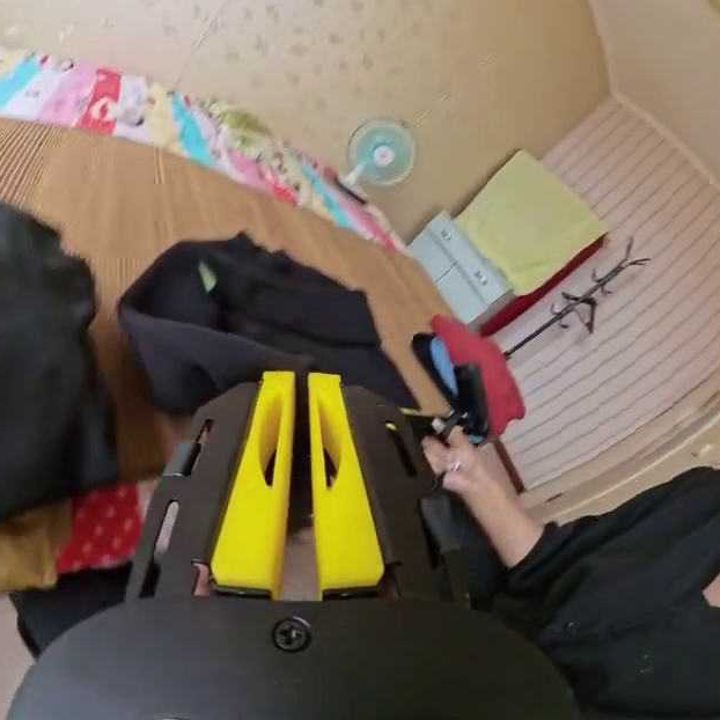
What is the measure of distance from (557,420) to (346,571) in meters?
2.988

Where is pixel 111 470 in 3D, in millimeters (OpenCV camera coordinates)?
(-176, 79, 181)

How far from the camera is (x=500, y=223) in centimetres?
243.7

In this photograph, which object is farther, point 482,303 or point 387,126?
point 482,303

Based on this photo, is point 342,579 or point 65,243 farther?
point 65,243

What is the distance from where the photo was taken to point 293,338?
56.6 centimetres

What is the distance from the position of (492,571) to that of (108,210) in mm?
974

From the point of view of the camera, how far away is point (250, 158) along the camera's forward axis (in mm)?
1134

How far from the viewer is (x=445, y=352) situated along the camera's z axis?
0.937 m

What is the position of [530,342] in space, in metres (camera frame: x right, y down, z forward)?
(1.447, -0.163, 2.604)

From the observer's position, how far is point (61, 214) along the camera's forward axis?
1.187 feet

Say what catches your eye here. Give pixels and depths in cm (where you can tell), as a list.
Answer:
- coat rack (580, 300): 226.6 cm
- fan (381, 152): 160.7 cm
- person (673, 601)
- colourful sheet (94, 97)
- black shirt (244, 311): 52.0 cm
- brown striped mat (129, 196): 50.4 cm

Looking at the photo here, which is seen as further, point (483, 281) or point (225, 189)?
point (483, 281)

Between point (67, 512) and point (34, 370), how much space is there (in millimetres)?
137

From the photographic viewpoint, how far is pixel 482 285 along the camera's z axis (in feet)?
7.861

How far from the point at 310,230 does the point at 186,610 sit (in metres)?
1.096

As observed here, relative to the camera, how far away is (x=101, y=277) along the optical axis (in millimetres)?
369

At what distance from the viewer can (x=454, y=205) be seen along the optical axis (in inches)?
103.74
